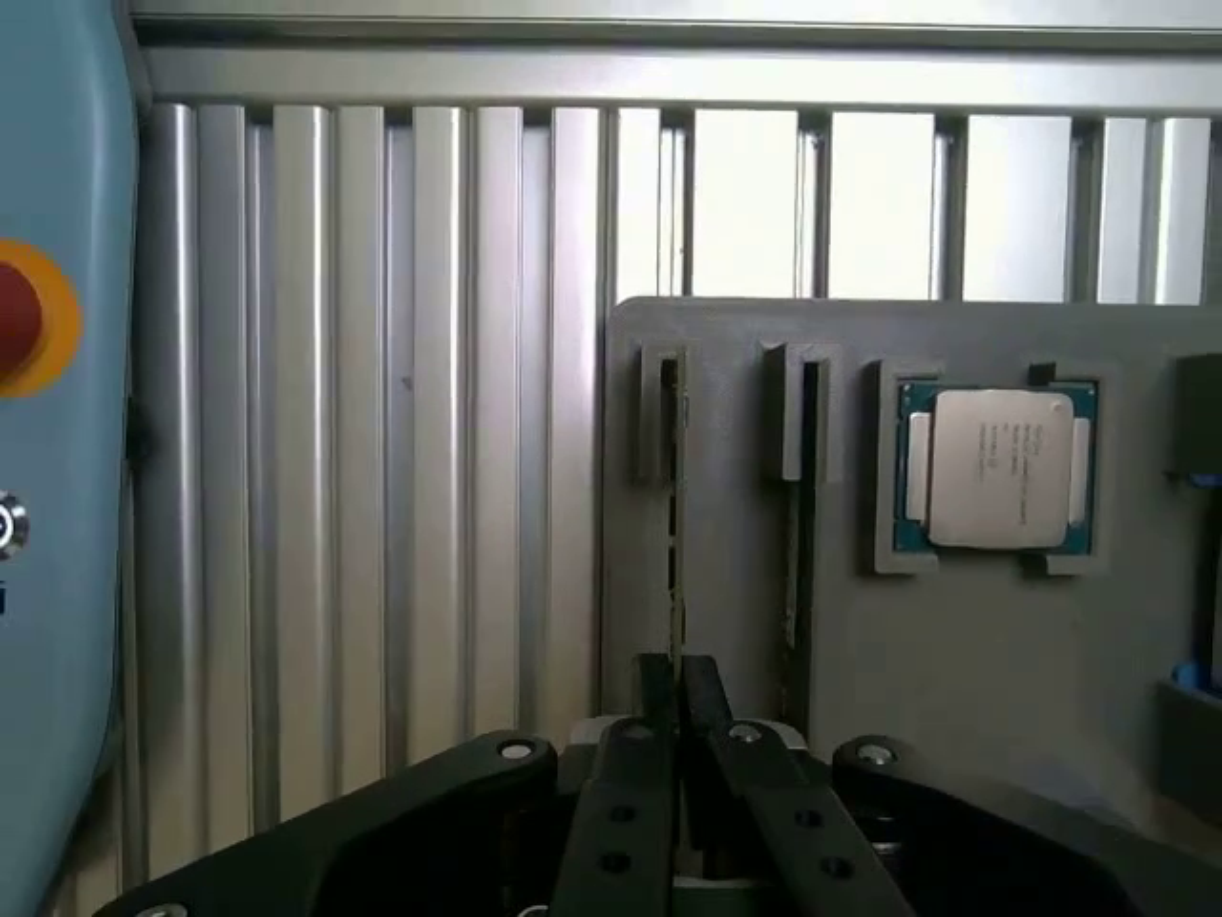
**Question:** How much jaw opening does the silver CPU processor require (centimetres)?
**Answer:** 4.4 centimetres.

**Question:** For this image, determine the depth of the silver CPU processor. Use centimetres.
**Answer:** 19.8 centimetres.

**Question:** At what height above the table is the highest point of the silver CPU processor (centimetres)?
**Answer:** 2.2 centimetres.

